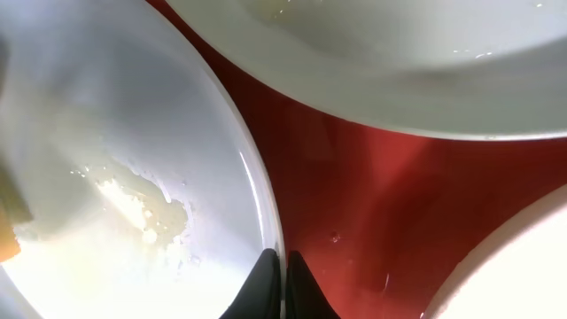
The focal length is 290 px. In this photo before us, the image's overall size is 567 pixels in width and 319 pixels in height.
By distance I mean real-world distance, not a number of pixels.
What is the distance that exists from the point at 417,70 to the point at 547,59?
3.0cm

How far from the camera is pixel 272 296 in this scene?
7.0cm

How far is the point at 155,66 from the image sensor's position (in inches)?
3.79

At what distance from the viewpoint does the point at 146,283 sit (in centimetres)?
11.9

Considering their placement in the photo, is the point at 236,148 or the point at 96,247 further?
the point at 96,247

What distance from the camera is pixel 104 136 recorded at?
0.11 m

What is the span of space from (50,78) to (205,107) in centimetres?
6.6

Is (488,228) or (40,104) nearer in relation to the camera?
(488,228)

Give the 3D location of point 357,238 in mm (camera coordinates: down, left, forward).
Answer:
(27, -26, 96)

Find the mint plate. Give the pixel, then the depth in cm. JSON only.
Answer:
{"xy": [400, 61], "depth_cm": 7.8}

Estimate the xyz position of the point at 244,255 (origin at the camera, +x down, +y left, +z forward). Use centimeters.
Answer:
(3.5, 1.3, 10.4)

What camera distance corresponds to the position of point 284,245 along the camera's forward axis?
0.330 ft

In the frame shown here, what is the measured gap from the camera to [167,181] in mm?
106

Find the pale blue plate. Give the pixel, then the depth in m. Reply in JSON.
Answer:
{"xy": [106, 115], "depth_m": 0.106}

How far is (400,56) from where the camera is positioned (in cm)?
7.8

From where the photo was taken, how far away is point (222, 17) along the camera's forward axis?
0.08m

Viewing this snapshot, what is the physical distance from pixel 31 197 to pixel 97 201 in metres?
0.04
